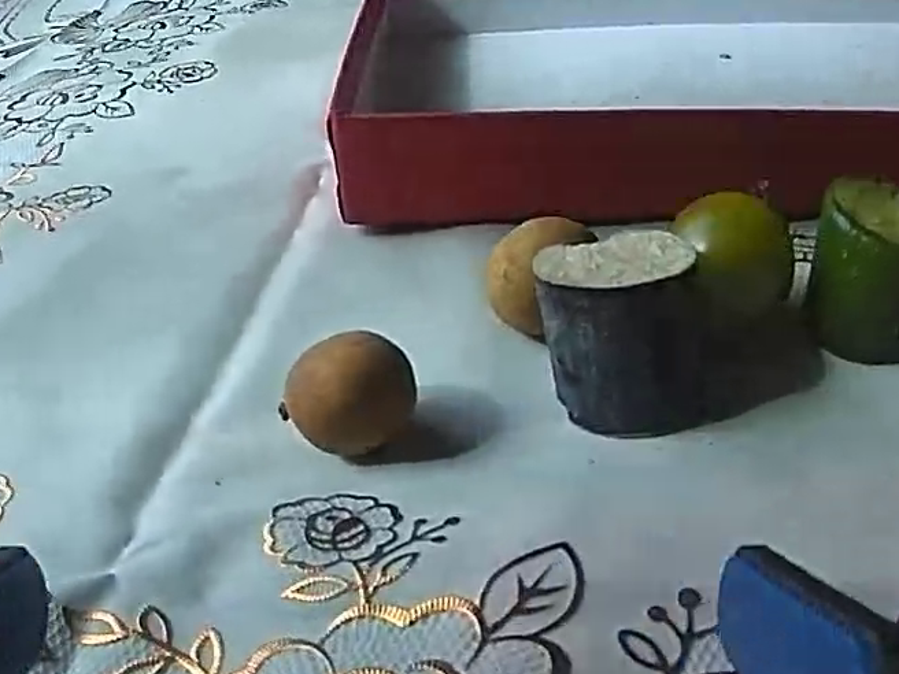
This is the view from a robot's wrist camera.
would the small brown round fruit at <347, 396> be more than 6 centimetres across no
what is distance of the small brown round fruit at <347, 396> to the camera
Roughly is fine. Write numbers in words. twenty centimetres
